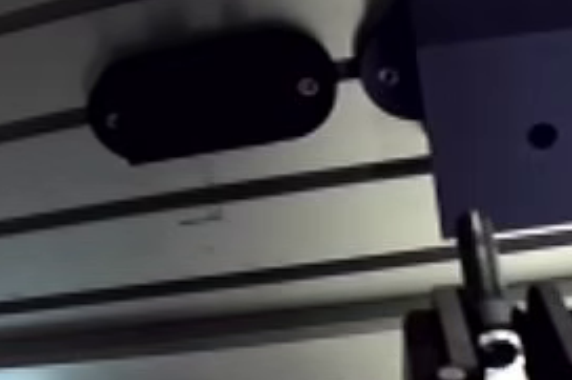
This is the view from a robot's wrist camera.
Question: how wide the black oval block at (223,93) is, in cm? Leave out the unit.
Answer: 4

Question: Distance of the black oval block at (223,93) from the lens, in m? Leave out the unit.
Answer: 0.31

